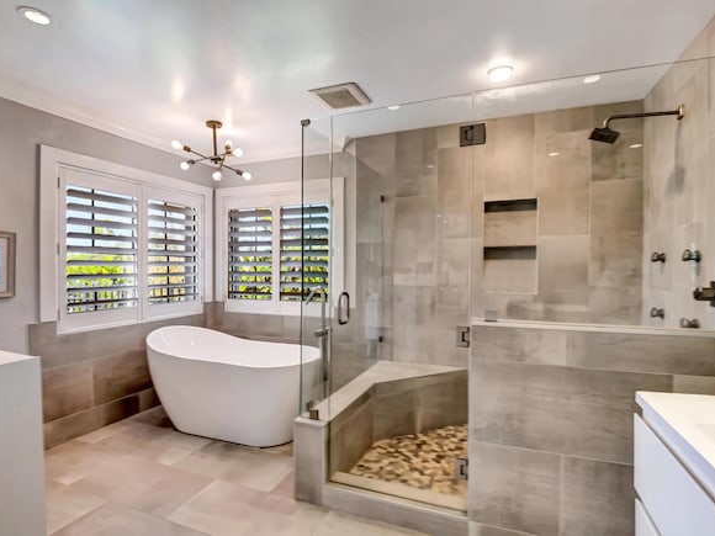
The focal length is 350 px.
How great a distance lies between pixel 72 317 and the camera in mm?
2809

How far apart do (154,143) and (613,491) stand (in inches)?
166

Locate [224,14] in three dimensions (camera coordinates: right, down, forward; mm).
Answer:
(-629, -1211, 1679)

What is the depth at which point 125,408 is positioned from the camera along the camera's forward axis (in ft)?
10.4

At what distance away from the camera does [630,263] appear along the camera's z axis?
220 centimetres

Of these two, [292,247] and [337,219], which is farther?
[292,247]

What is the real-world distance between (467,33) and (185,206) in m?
3.12

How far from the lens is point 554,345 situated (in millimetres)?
1582

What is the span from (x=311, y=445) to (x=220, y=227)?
2816mm

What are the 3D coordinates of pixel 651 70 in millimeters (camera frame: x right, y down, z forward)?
(1736, -1163, 1992)

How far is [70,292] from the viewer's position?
9.16ft

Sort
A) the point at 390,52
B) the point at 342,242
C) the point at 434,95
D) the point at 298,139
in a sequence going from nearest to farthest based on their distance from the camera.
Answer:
the point at 390,52 → the point at 434,95 → the point at 342,242 → the point at 298,139

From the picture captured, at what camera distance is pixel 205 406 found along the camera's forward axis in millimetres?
2726

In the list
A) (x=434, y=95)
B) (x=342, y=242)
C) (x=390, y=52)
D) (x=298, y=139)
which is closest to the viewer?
(x=390, y=52)

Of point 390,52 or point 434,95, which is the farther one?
point 434,95

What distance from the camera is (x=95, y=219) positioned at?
294cm

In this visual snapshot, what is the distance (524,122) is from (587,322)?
1379 mm

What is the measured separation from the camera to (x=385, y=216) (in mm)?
3184

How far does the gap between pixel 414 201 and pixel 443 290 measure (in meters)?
0.83

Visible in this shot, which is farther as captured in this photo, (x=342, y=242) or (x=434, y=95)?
(x=342, y=242)

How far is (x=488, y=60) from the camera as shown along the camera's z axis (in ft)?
6.72

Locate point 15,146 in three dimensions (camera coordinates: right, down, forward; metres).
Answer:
(-2.36, -0.84, 2.48)

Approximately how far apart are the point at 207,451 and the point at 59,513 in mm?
840
